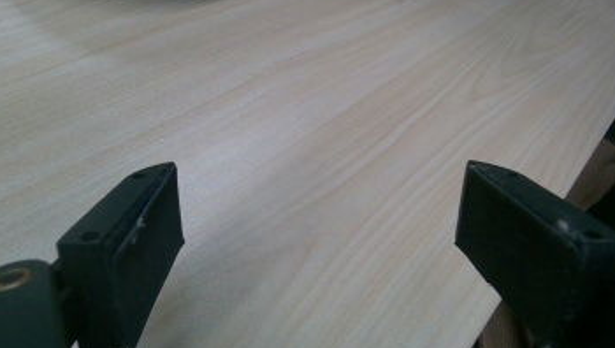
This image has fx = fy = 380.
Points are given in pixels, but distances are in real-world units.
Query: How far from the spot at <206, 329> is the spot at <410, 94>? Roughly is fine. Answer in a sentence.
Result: It's about 6 inches.
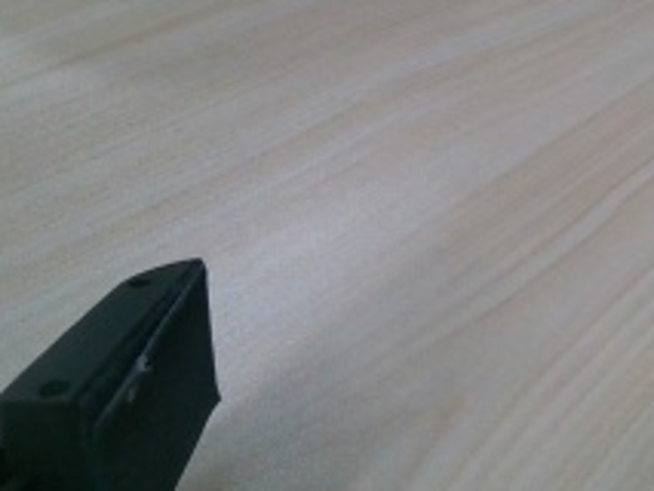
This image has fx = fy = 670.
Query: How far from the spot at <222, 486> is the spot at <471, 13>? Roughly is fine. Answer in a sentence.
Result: It's about 6 inches.
